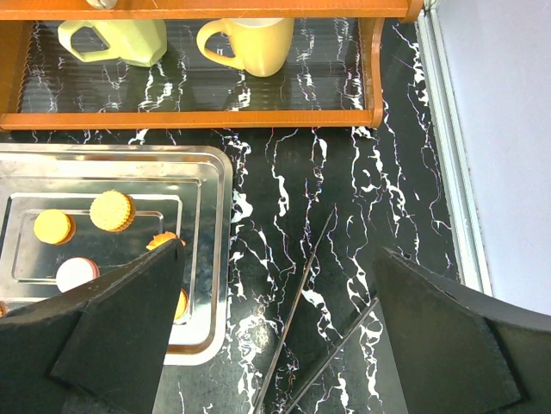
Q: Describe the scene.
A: A black surface with white marble-like veins holds a shiny metal tray with several small round items on it. Above it is an orange-brown wooden shelf with two yellowish mugs. Dark gripper fingers reach in from the bottom of the view.
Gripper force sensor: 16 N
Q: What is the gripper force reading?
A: The gripper force reading is 16 N.
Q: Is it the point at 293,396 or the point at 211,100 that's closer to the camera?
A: the point at 293,396
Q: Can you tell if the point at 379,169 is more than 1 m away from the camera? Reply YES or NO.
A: NO
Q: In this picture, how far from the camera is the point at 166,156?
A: 0.432 m
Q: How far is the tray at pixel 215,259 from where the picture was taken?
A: 0.406 m
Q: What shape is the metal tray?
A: It is a rectangle with rounded corners.
